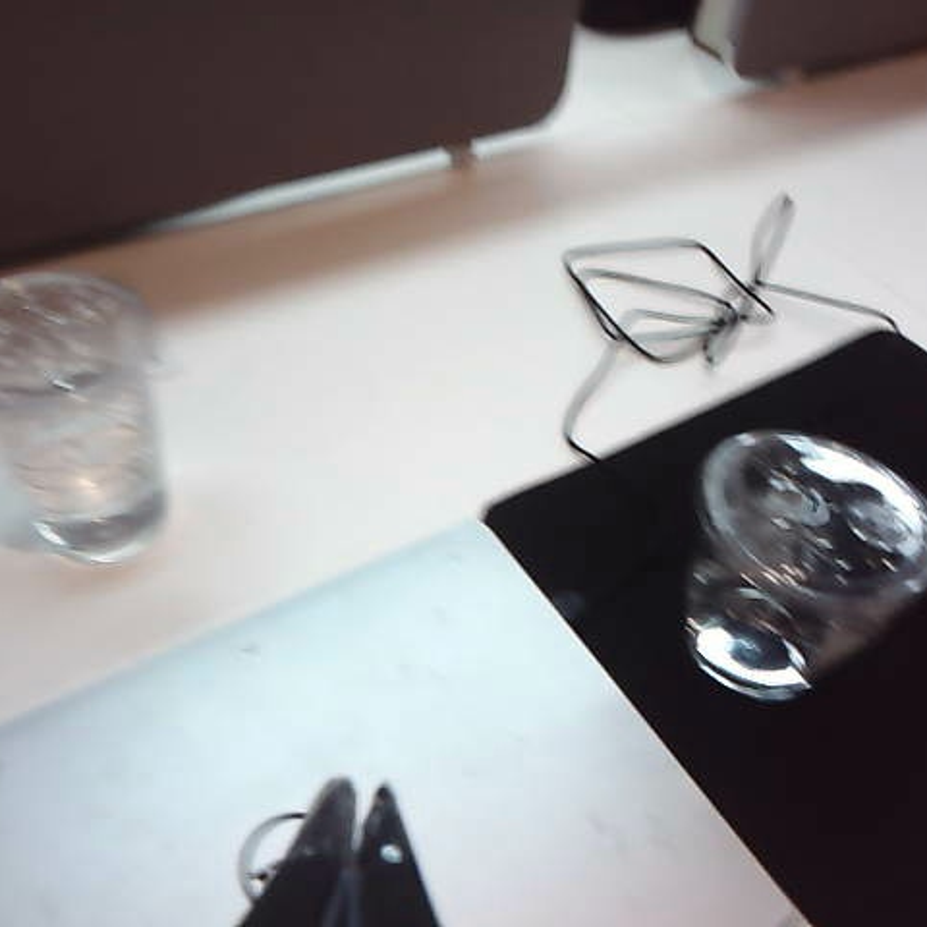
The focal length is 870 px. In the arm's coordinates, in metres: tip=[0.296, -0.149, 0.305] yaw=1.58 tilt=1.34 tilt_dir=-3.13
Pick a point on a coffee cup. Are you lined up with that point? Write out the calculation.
Coffee cup: pixel (806, 561)
Going straight down, the gripper lands: below the picture
Gap right in the picture ≈ 0.154 m
Gap up in the picture ≈ 0.194 m
Picture right, in the arm's axes = (cos(yaw), sin(yaw)) = (cos(1.58), sin(1.58)) = (-0.009, 1.000)
Picture up, in the arm's axes = (-sin(yaw), cos(yaw)) = (-1.000, -0.009)
Move = gap right * picture right + gap up * picture up = 0.154 * (-0.009, 1.000) + 0.194 * (-1.000, -0.009) = (-0.195, 0.152) m
Target = tip + move = (0.296, -0.149) + (-0.195, 0.152) = (0.101, 0.003) m
Length of the move = sqrt((-0.195)^2 + 0.152^2) = 0.247 m
Lined up (within 0.02 m)? 0.247 >= 0.02, so no
